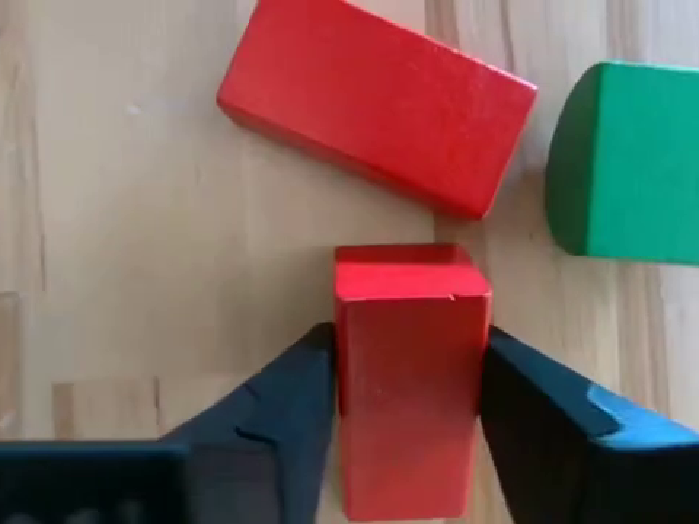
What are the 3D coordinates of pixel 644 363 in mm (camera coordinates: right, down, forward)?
(71, 24, 110)

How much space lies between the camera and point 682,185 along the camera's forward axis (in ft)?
0.288

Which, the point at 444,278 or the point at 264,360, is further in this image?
the point at 264,360

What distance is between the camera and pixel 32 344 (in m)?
0.108

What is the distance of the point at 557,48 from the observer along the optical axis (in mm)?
106

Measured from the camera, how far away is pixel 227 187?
0.350ft

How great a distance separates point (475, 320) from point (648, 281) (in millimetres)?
55

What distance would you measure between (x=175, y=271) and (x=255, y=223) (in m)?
0.021

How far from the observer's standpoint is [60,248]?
0.351 ft

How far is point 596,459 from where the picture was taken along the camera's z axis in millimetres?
57

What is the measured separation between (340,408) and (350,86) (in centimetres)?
6.3

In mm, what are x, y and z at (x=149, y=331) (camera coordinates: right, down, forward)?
(-46, 16, 108)

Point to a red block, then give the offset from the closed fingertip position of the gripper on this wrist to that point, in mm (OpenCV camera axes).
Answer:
(408, 370), offset (-3, 1, -22)

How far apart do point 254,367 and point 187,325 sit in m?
0.018

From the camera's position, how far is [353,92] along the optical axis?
9.2 centimetres

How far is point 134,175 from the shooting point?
10.6cm
